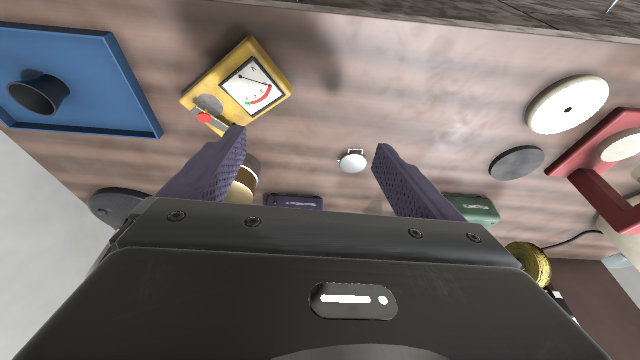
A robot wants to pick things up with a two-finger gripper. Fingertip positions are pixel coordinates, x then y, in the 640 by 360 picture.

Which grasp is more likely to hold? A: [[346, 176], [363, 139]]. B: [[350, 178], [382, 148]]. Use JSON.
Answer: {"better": "A", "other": "slips"}

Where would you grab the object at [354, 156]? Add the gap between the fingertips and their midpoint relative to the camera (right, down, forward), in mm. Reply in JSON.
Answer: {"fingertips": [[329, 162], [373, 156]], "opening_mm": 68, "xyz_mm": [49, -32, 368]}

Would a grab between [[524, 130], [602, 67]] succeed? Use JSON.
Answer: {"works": true}

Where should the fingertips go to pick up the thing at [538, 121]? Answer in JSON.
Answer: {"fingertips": [[522, 130], [607, 71]]}

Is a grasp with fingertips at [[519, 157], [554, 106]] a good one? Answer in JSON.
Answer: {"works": false, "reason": "finger_hits_object"}

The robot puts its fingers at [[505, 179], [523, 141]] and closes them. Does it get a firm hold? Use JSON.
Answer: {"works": true}

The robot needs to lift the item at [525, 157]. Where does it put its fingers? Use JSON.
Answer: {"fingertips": [[483, 176], [548, 145]]}

